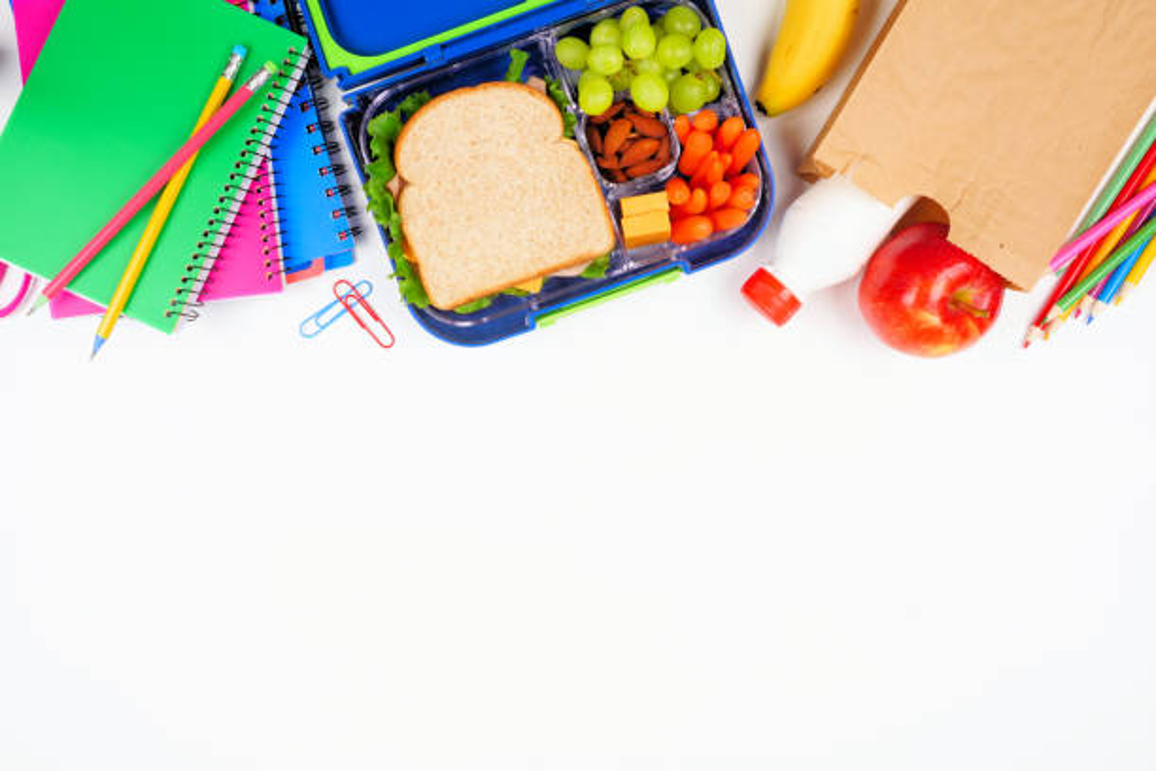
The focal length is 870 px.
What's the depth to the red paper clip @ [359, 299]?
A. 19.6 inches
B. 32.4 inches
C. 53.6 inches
A. 19.6 inches
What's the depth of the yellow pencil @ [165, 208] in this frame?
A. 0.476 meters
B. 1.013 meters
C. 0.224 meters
A. 0.476 meters
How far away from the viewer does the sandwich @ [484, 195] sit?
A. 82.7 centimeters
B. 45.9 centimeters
B. 45.9 centimeters
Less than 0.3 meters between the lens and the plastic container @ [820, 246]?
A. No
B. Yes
A. No
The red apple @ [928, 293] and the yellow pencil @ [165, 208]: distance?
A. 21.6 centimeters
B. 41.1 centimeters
B. 41.1 centimeters
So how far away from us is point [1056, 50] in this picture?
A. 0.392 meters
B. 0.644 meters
A. 0.392 meters
